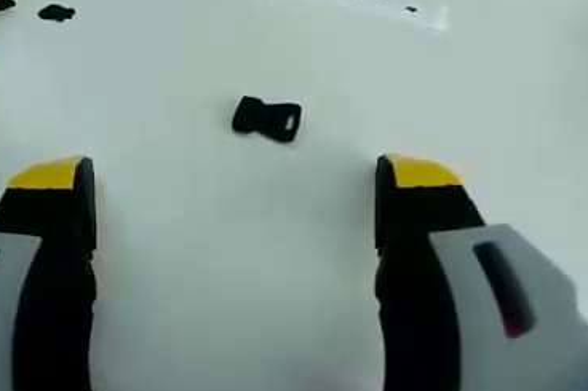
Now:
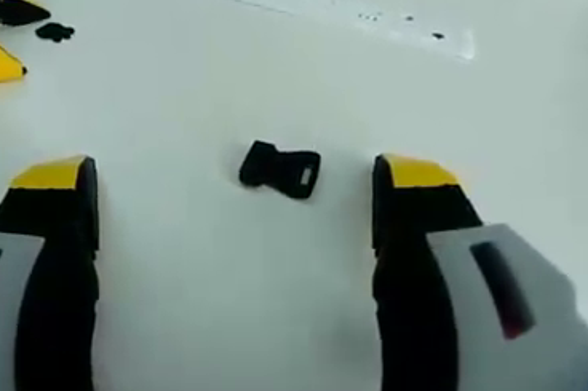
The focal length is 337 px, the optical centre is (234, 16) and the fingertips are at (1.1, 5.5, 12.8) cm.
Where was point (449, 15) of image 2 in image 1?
out of view
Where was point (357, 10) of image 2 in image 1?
out of view
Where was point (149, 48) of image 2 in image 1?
[136, 30]
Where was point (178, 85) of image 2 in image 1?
[163, 64]
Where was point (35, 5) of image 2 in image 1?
out of view
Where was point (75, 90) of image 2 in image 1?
[68, 73]
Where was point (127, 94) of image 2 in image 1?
[116, 75]
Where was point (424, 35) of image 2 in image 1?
[399, 9]
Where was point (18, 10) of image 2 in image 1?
out of view
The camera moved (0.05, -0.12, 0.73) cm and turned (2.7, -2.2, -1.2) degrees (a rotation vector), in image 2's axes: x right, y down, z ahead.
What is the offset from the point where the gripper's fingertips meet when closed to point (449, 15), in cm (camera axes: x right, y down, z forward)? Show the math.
Same point in image 1: out of view, so can't triangulate
Depth by eye ≈ 25.7 cm
Right of the camera ≈ 19.3 cm
Down from the camera ≈ -0.2 cm
Offset = (right, down, depth) − fingertips = (19.3, -0.2, 25.7) − (1.1, 5.5, 12.8) = (18.2, -5.7, 12.9) cm
Between the fingers? no
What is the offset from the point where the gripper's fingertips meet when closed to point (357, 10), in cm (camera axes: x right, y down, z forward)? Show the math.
Same point in image 1: out of view, so can't triangulate
Depth by eye ≈ 26.9 cm
Right of the camera ≈ 10.3 cm
Down from the camera ≈ -0.6 cm
Offset = (right, down, depth) − fingertips = (10.3, -0.6, 26.9) − (1.1, 5.5, 12.8) = (9.2, -6.1, 14.1) cm
Between the fingers? no
